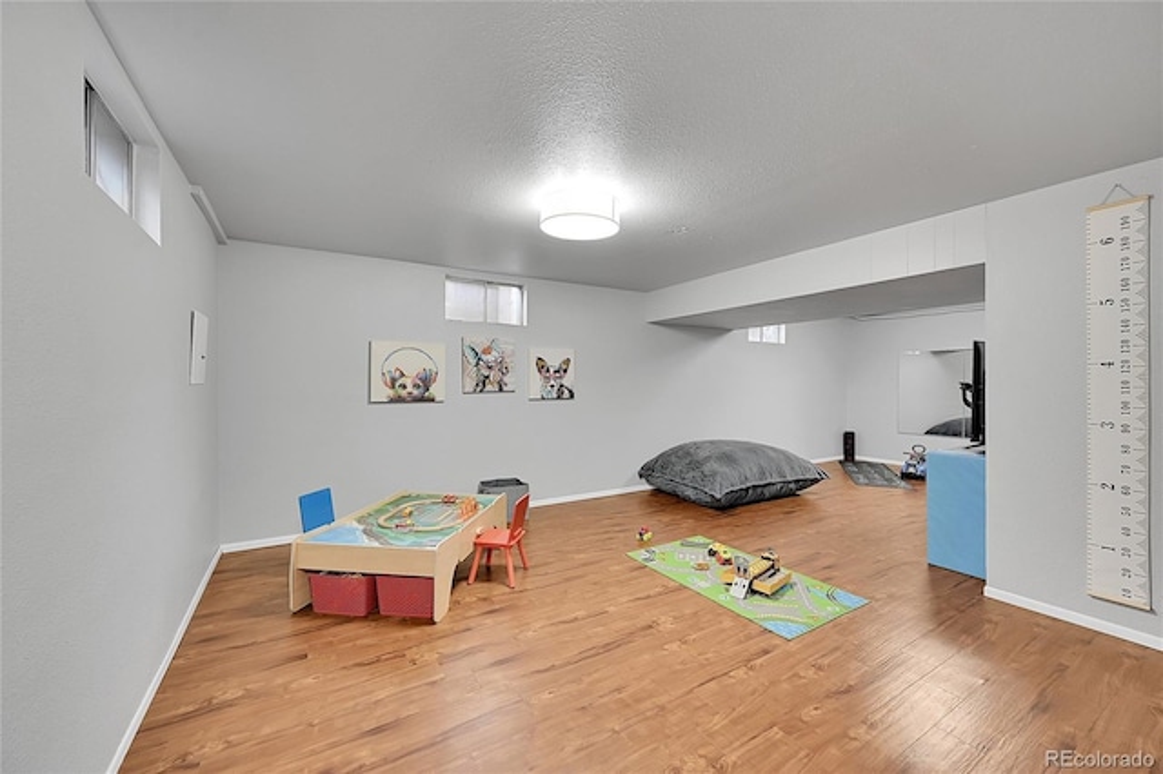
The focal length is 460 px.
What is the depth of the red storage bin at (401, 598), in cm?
274.4
